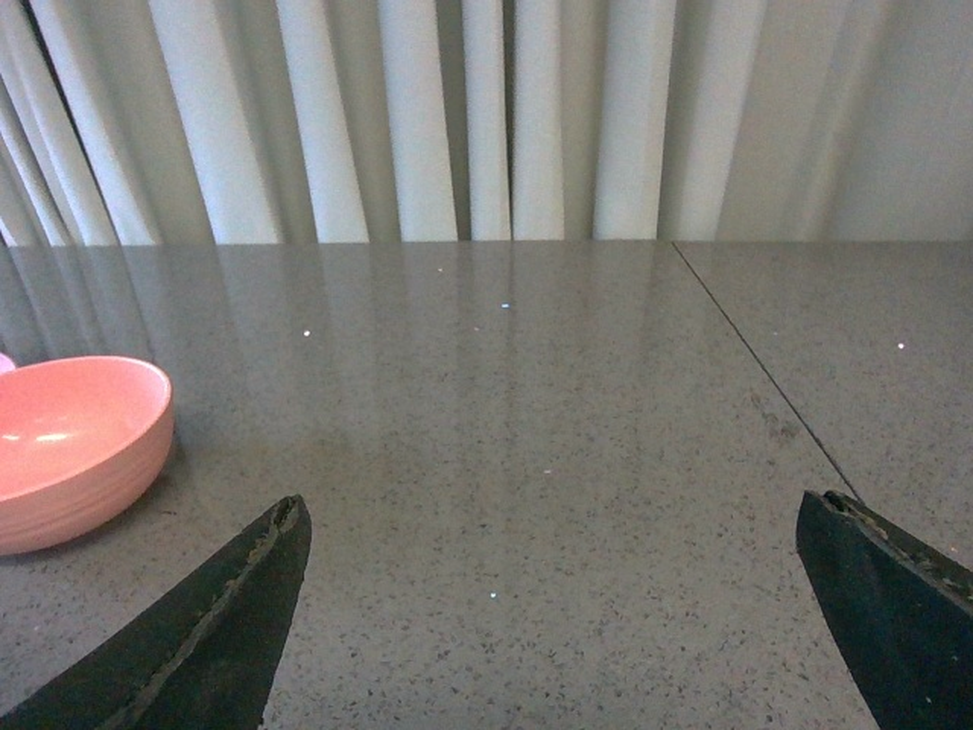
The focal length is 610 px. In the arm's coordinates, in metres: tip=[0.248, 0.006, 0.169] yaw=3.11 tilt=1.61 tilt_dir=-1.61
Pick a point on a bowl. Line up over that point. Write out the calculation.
Bowl: at (69, 449)
Where the gripper would land: below the image
Gap right in the image: about -0.267 m
Gap up in the image: about 0.224 m
Image right, in the arm's axes = (cos(yaw), sin(yaw)) = (cos(3.11), sin(3.11)) = (-1.000, 0.032)
Image up, in the arm's axes = (-sin(yaw), cos(yaw)) = (-0.032, -1.000)
Move = gap right * image right + gap up * image up = -0.267 * (-1.000, 0.032) + 0.224 * (-0.032, -1.000) = (0.260, -0.233) m
New position = tip + move = (0.248, 0.006) + (0.260, -0.233) = (0.508, -0.227) m
Length of the move = sqrt(0.260^2 + (-0.233)^2) = 0.349 m
Lined up to begin with (within 0.02 m)? 0.349 >= 0.02, so no
